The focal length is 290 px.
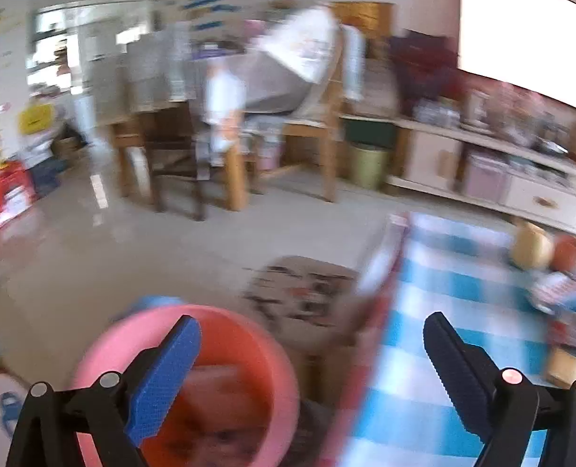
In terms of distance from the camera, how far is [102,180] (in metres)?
2.053

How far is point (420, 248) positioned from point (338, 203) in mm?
1070

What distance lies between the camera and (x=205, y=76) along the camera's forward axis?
1.051 m

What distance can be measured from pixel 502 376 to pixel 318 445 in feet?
1.343

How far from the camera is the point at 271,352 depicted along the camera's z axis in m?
0.253

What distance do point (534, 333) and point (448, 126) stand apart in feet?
4.056

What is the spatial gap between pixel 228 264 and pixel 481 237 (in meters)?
0.920

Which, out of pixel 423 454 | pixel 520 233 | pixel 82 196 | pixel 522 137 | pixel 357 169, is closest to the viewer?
pixel 423 454

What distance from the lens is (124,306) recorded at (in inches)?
38.04

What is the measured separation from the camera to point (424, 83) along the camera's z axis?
3.897 feet

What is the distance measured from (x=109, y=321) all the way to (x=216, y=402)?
81.5 centimetres

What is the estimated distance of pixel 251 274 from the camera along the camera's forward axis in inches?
43.12

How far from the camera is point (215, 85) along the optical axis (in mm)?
1071

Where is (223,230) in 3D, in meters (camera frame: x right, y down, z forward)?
(-0.303, -0.014, 1.346)

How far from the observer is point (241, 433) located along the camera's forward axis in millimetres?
349

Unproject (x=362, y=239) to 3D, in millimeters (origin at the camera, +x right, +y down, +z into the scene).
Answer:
(323, 24, 1240)

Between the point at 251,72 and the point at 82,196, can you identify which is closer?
the point at 251,72

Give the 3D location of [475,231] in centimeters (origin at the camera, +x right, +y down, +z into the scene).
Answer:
(36.5, -0.6, 48.3)

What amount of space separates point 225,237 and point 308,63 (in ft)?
2.769

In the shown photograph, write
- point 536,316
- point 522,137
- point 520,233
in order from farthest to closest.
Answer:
point 522,137
point 520,233
point 536,316

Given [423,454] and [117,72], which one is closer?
[423,454]

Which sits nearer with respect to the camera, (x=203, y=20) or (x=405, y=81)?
(x=405, y=81)

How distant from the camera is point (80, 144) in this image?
2.533m
